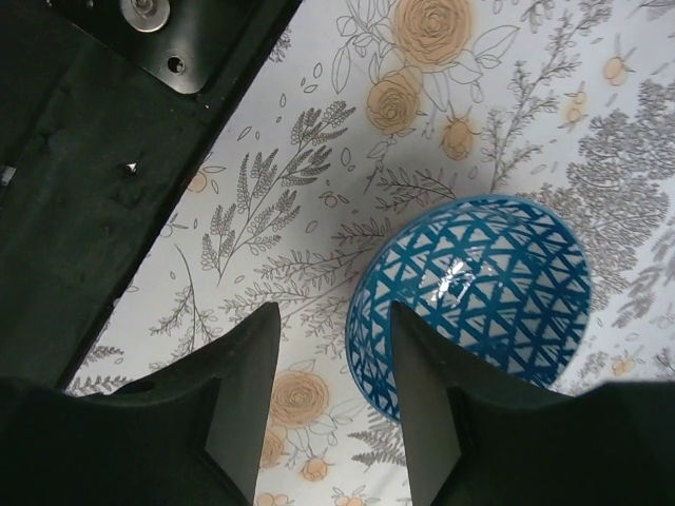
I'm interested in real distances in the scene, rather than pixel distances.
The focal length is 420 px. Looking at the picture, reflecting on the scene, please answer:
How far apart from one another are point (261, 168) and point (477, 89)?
117 mm

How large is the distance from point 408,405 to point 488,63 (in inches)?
6.97

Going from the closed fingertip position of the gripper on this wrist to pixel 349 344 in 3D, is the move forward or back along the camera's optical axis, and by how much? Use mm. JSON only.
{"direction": "forward", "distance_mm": 27}

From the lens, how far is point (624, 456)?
0.106 feet

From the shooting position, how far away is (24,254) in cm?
19.8

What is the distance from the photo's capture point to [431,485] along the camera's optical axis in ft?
0.272

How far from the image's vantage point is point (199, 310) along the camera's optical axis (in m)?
0.221

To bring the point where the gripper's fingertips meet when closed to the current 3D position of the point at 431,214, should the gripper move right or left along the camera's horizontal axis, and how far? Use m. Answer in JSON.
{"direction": "right", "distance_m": 0.041}

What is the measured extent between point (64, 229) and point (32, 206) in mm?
17

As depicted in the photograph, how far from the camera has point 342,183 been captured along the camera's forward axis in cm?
21.3

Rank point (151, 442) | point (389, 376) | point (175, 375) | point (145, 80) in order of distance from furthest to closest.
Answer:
point (389, 376)
point (145, 80)
point (175, 375)
point (151, 442)

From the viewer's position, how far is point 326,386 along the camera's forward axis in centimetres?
24.9

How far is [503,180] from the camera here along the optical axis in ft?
0.746

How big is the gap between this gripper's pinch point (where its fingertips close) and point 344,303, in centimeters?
8.5

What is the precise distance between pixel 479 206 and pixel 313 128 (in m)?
0.087

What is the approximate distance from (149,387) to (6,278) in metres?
0.181

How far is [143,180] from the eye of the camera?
0.649 ft

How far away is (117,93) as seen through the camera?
18.5 centimetres

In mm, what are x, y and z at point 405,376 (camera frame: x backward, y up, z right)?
(-114, -33, 19)

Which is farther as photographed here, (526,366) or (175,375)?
(526,366)

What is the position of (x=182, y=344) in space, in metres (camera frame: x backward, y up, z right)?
(-0.226, -0.047, -0.085)

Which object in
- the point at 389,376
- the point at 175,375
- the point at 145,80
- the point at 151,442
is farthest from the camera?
the point at 389,376

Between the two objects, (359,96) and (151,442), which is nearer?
(151,442)

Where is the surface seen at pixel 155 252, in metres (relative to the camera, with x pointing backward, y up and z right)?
(-0.207, 0.003, -0.091)

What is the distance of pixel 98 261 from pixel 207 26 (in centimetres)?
12.3

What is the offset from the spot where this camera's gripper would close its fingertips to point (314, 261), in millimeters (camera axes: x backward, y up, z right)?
(-74, 17, -11)

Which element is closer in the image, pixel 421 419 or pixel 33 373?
pixel 421 419
